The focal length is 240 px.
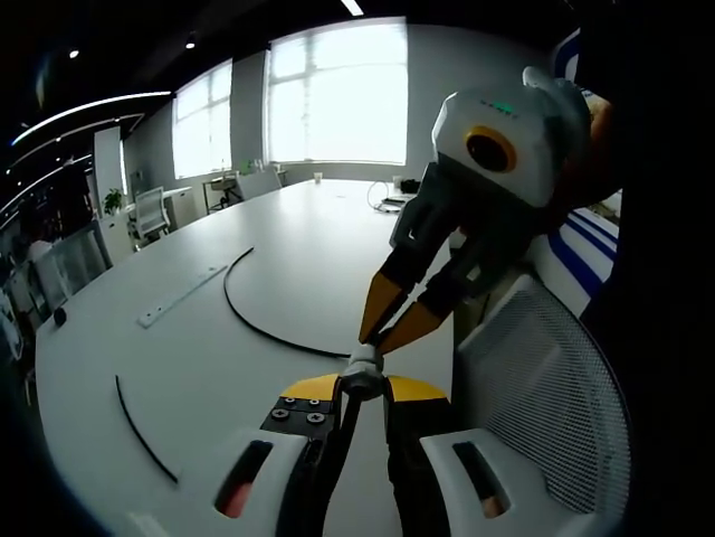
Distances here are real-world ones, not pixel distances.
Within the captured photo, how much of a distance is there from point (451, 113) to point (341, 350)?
1.083ft

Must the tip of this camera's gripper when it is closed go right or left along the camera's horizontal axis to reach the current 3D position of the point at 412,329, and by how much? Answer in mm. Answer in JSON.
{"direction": "right", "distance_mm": 28}

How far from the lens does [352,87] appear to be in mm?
2001

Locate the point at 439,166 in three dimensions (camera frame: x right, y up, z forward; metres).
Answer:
(0.051, 0.069, 0.138)

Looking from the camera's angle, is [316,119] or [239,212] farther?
[316,119]

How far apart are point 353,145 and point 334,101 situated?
23.61 inches

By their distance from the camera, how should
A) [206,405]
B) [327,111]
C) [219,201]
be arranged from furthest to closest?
1. [219,201]
2. [327,111]
3. [206,405]

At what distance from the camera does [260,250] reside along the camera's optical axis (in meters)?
0.663

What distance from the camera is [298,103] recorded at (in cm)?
223.3

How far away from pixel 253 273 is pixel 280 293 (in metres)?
0.129

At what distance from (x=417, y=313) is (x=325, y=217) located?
34.20 inches

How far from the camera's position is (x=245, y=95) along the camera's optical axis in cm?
224.5

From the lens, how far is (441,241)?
0.152 metres

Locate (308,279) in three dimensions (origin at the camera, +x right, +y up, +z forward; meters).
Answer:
(-0.119, -0.016, 0.523)

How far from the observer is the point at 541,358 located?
190 millimetres

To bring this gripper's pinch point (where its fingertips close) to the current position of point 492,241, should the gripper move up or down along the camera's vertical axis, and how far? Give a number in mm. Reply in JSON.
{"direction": "up", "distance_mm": 77}

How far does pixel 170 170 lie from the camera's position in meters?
3.228

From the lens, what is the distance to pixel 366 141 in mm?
2268

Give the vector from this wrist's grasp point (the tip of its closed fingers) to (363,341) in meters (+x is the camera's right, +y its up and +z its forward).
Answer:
(-0.002, 0.012, 0.037)

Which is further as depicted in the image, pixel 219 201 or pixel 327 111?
pixel 219 201

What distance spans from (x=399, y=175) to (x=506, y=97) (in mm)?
2406

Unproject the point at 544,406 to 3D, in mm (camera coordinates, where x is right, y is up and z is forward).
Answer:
(183, -135, 154)

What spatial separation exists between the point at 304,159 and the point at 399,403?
291.3cm

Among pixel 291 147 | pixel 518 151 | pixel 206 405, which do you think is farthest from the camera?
pixel 291 147

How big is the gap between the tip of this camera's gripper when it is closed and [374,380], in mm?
9

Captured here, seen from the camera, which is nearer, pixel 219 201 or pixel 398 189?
pixel 398 189

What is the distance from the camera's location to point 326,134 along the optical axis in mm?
2346
